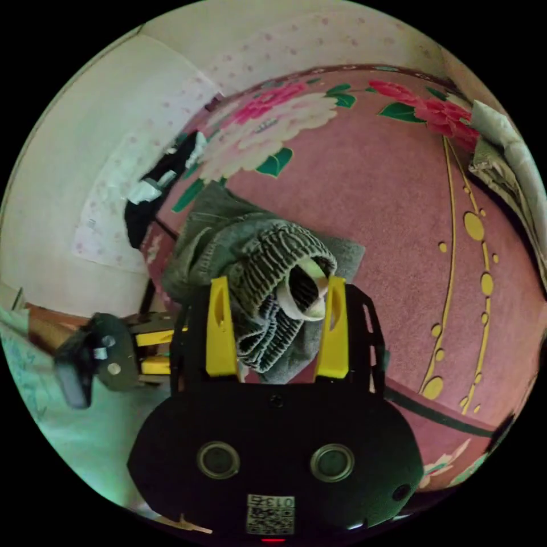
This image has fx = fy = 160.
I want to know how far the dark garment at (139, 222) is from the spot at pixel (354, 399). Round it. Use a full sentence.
Between the dark garment at (139, 222) and the spot at pixel (354, 399), the distance is 128cm.
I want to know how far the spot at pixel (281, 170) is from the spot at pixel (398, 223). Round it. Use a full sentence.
Between the spot at pixel (281, 170) and the spot at pixel (398, 223), the distance is 34cm.
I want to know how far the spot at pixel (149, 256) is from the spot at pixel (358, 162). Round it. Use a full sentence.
Between the spot at pixel (149, 256) and the spot at pixel (358, 162), the distance is 97cm.
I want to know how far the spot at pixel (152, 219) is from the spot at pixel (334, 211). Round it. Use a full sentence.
Between the spot at pixel (152, 219) and the spot at pixel (334, 211), the distance is 111cm.
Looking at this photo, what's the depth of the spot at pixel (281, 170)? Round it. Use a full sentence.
Looking through the camera, the spot at pixel (281, 170) is about 39cm away.
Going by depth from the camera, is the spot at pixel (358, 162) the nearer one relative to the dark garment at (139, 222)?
Yes
